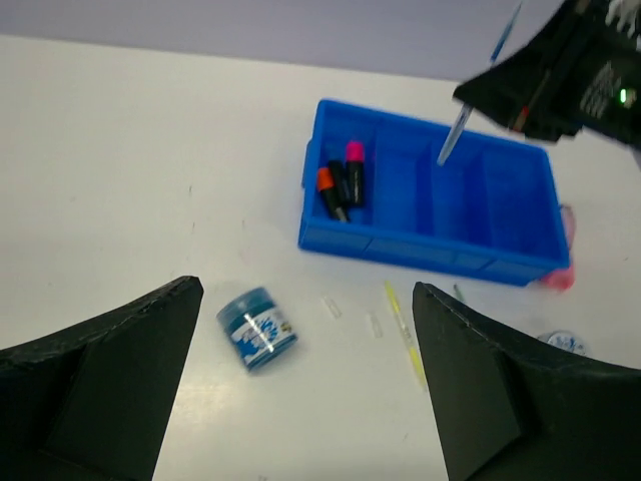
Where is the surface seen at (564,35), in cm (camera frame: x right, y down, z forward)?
(17.0, -14.5, 27.1)

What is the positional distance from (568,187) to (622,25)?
46.4 cm

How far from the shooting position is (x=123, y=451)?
9.5 centimetres

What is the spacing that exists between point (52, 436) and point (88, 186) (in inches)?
20.15

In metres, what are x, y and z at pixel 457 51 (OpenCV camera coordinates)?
(0.239, -0.337, 0.683)

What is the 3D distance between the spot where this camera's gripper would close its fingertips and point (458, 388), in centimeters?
6.7

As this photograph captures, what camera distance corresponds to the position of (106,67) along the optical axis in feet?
1.945

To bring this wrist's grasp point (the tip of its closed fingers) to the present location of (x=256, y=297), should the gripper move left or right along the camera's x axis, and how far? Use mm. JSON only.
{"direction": "left", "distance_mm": 62}

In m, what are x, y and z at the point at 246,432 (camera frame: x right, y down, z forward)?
(-0.079, 0.201, 0.418)

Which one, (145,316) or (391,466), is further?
(391,466)

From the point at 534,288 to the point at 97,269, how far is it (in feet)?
1.917

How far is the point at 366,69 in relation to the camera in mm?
701

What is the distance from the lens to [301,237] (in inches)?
19.85

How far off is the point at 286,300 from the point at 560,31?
37.2 cm

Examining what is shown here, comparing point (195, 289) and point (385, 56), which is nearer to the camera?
point (195, 289)

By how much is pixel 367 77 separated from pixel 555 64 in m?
0.455

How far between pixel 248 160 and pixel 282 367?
0.292m

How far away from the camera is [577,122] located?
0.279 meters

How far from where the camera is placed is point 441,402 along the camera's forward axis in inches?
4.52

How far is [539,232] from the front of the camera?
21.52 inches

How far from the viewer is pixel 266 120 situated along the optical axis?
606 millimetres

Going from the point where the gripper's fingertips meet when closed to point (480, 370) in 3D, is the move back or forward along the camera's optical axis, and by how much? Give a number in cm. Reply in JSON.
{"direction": "back", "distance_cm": 6.3}

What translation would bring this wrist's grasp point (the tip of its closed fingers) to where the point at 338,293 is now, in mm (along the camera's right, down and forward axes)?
(28, 46, 357)

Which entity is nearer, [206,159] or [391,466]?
[391,466]

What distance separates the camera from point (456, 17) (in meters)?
0.624

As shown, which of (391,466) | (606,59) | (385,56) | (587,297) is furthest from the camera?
(385,56)

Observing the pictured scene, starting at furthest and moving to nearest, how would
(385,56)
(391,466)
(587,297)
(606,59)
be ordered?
(385,56) → (587,297) → (391,466) → (606,59)
